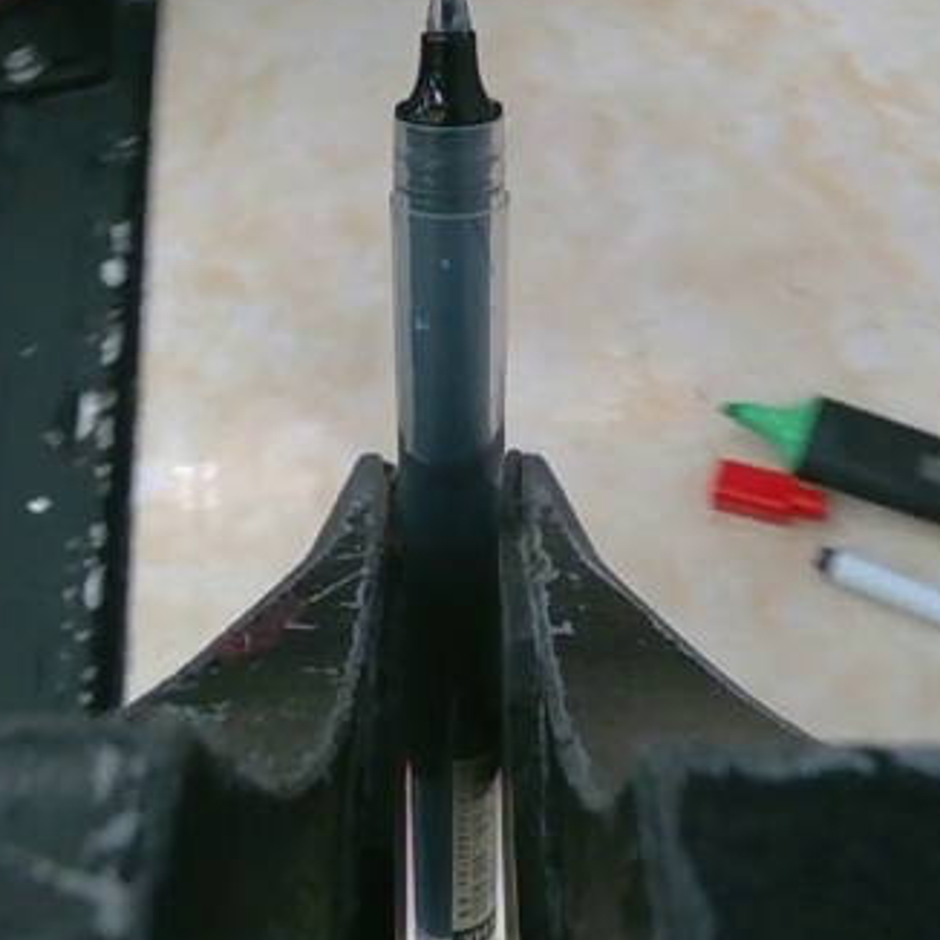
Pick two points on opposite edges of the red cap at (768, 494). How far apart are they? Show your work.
Physical span ≈ 3.4 cm
Endpoints: (712, 483), (826, 506)
Span in pixels = √((826 − 712)² + (506 − 483)²) = 116 px
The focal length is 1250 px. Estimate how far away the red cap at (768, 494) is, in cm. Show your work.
Depth = focal length × physical span ÷ span in pixels = 1250 × 3.4 ÷ 116 = 36.6 cm
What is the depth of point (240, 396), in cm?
43.3
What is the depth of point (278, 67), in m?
0.51
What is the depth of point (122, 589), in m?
0.40
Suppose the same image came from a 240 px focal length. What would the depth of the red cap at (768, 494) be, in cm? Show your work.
Depth = focal length × physical span ÷ span in pixels = 240 × 3.4 ÷ 116 = 7.0 cm
